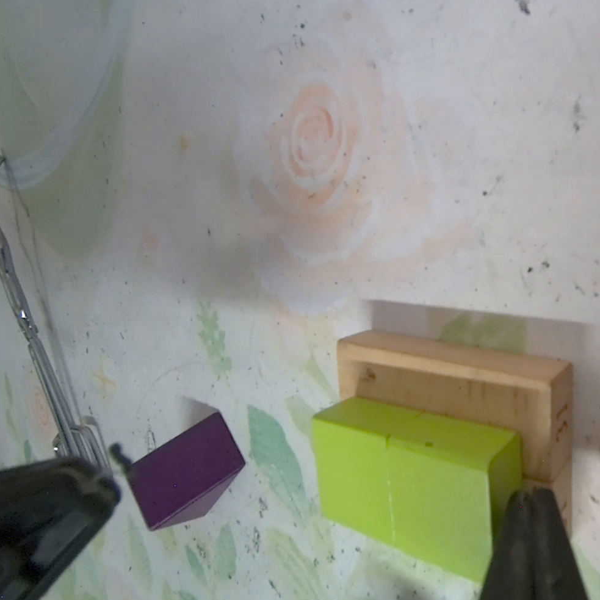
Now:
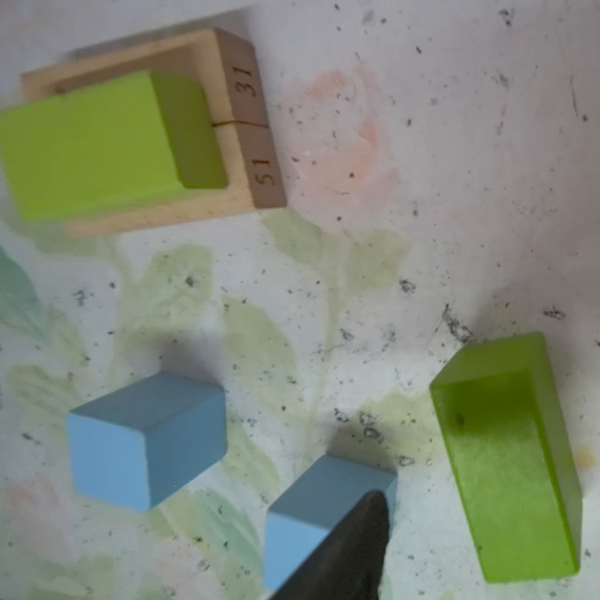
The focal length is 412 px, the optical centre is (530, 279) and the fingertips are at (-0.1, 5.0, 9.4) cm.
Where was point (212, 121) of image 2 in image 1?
[525, 472]
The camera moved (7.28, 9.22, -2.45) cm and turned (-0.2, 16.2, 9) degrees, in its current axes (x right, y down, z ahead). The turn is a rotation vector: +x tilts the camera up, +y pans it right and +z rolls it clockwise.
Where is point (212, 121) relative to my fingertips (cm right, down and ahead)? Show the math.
In image 1: (525, 472)
Lens distortion: small
Corrected for the turn = (525, 472) rotated by (0.2, -16.2, -9) degrees = (437, 484)
Parallax in y = 484 − 121 = 363 px
Pixels from centre = 484 − 279 = 205 px
Depth = (focal length × move down − pixels from centre × move ahead) / parallax = (412 × 9.22 − 205 × (-2.45)) / 363 = (3798.64 − (-502.25)) / 363 = 4300.89 / 363 = 11.8 cm
Right of the camera ≈ -9.1 cm
Down from the camera ≈ -4.3 cm
Offset = (right, down, depth) − fingertips = (-9.1, -4.3, 11.8) − (-0.1, 5.0, 9.4) = (-9.0, -9.3, 2.4) cm
Is that point where the fingertips would close? no
